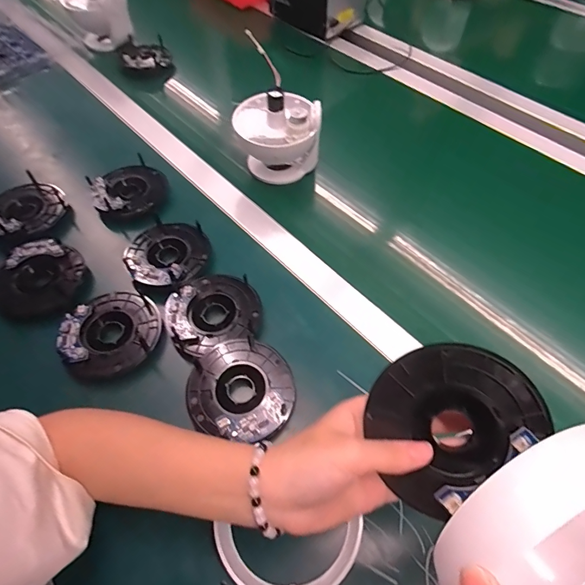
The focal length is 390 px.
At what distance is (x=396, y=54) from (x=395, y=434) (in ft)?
2.664

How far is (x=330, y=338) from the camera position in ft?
1.442

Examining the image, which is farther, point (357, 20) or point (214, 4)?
point (214, 4)

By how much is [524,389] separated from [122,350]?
1.181ft

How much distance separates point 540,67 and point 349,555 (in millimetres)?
1340

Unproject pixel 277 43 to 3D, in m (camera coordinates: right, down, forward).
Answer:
(-0.035, -0.567, 0.892)

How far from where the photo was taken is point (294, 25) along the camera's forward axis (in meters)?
0.847

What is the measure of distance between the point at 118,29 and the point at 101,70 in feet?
0.339

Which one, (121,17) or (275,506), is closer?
(275,506)

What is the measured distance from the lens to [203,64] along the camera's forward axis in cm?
125.9

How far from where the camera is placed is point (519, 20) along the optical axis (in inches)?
57.86

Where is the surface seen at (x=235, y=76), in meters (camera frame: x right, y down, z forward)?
(-0.189, -0.712, 1.292)

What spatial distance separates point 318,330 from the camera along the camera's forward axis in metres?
0.444

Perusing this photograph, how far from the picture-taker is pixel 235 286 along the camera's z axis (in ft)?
1.483

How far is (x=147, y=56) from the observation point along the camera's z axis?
2.581 ft

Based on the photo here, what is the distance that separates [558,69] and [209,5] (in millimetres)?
993

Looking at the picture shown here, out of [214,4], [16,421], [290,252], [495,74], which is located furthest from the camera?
[495,74]

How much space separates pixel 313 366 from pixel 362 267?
0.313 meters

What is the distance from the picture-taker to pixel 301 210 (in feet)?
2.179

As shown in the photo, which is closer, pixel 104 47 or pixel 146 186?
pixel 146 186

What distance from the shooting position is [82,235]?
1.808ft

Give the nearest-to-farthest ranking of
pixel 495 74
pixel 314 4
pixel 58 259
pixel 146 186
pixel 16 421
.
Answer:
1. pixel 16 421
2. pixel 58 259
3. pixel 146 186
4. pixel 314 4
5. pixel 495 74

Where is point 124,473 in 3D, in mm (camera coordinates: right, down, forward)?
(-116, 125, 271)
